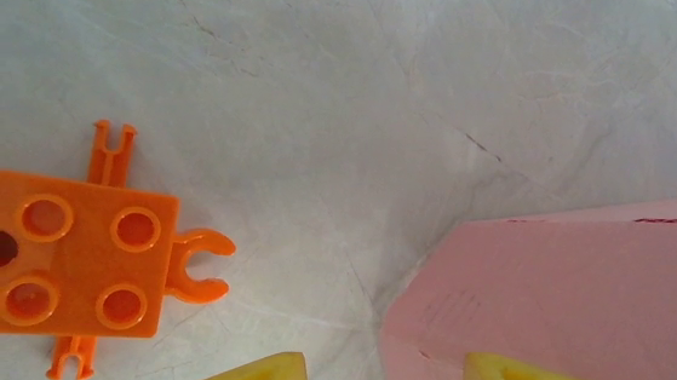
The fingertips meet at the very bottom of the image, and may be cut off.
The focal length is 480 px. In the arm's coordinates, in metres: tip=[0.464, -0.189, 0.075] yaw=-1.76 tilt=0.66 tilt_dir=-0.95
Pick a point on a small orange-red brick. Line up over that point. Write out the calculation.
Small orange-red brick: pixel (84, 252)
Where the gripper would land: (300, 321)
Offset right in the picture: about -0.052 m
Offset up in the picture: about 0.026 m
Picture right, in the arm's axes = (cos(yaw), sin(yaw)) = (cos(-1.76), sin(-1.76)) = (-0.188, -0.982)
Picture up, in the arm's axes = (-sin(yaw), cos(yaw)) = (0.982, -0.188)
Move = offset right * picture right + offset up * picture up = -0.052 * (-0.188, -0.982) + 0.026 * (0.982, -0.188) = (0.035, 0.046) m
Goal = tip + move = (0.464, -0.189) + (0.035, 0.046) = (0.499, -0.143) m
Length of the move = sqrt(0.035^2 + 0.046^2) = 0.058 m
Lined up before moving (within 0.02 m)? 0.058 >= 0.02, so no
